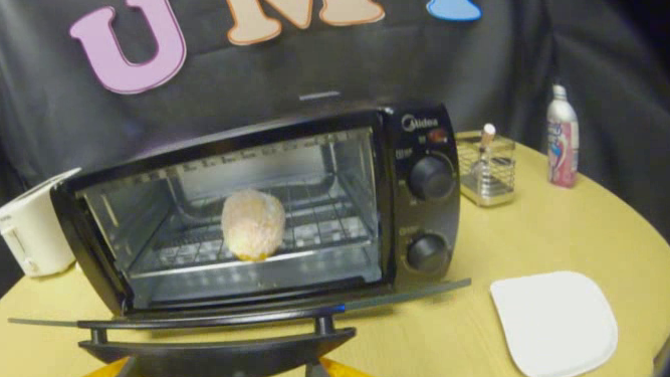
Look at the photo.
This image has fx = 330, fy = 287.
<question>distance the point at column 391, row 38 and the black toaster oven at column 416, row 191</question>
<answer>57.5 centimeters</answer>
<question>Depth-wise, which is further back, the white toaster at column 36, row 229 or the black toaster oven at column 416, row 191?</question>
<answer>the white toaster</answer>
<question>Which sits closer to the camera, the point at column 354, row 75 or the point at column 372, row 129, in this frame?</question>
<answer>the point at column 372, row 129</answer>
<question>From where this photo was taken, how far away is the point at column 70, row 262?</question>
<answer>42.2 centimeters</answer>
